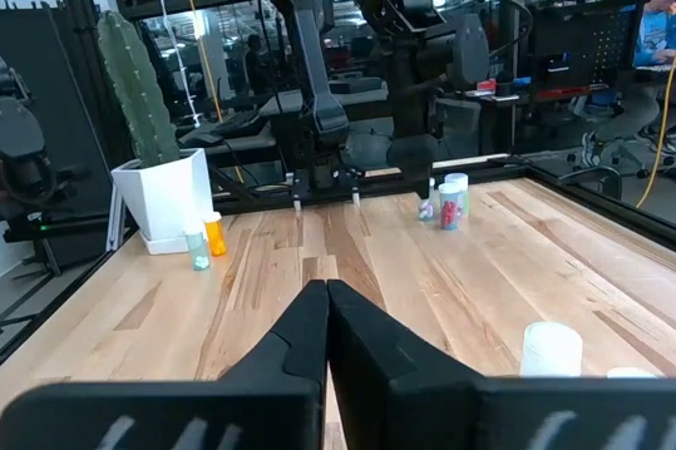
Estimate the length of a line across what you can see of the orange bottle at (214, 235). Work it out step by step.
True span ≈ 6.5 cm
Endpoints: (210, 212), (219, 255)
Apparent span = √((219 - 210)² + (255 - 212)²) = 44 px
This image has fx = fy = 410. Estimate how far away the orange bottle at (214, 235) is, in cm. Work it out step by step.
Distance = focal length × true span / apparent span = 410 × 6.5 / 44 = 60.6 cm
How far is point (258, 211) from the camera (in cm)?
75.5
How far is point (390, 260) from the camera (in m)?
0.509
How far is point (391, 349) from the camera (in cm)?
6.7
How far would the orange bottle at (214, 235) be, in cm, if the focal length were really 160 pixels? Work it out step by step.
Distance = focal length × true span / apparent span = 160 × 6.5 / 44 = 23.6 cm
